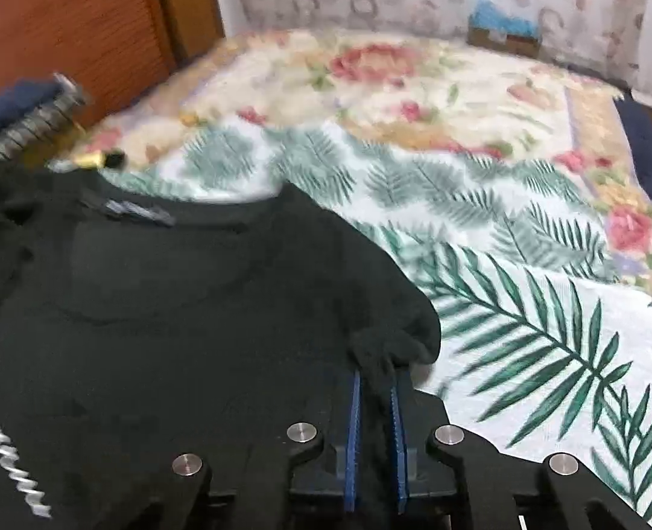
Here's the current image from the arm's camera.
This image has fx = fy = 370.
Query: I want to know how far the spot at pixel x=352, y=434 is from the spot at pixel x=505, y=78.
A: 78.5 inches B: 41.3 inches C: 149.1 inches
Result: B: 41.3 inches
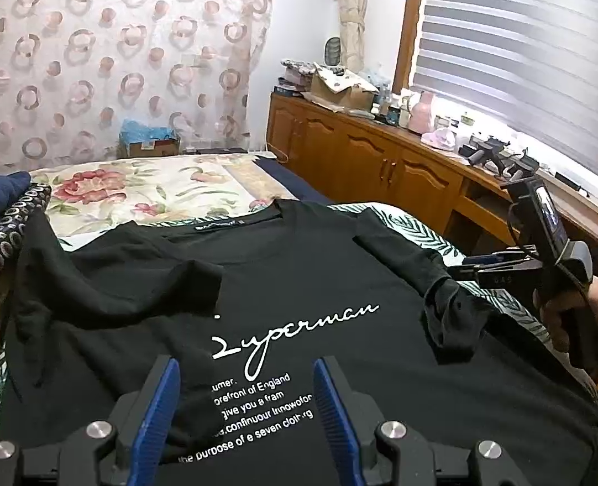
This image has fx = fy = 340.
Query: I want to know how far the spot at pixel x=514, y=261 is from the spot at pixel x=484, y=205.
A: 85.6 inches B: 41.8 inches
Result: B: 41.8 inches
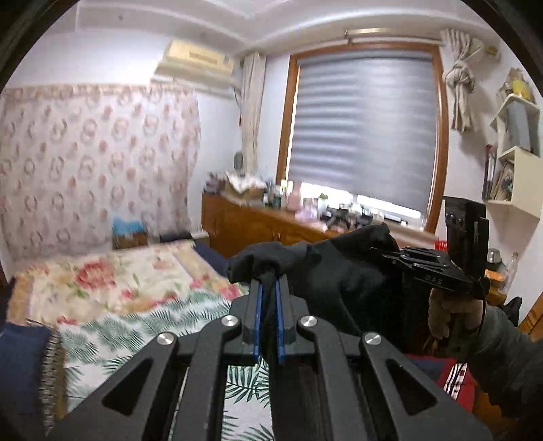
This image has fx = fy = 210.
Query: I want to know how far the spot at pixel x=180, y=146 is from the spot at pixel x=314, y=309.
A: 136.8 inches B: 83.8 inches
Result: B: 83.8 inches
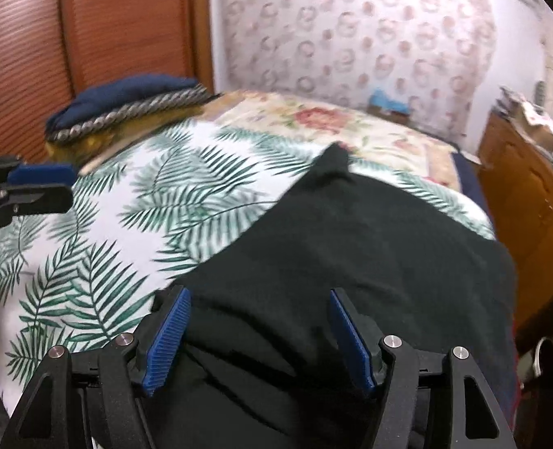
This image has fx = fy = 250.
Query: I want to know how far the spot at pixel x=236, y=341 is from the spot at pixel x=183, y=195.
A: 27.5 inches B: 53.4 inches C: 14.2 inches D: 7.3 inches
Result: D: 7.3 inches
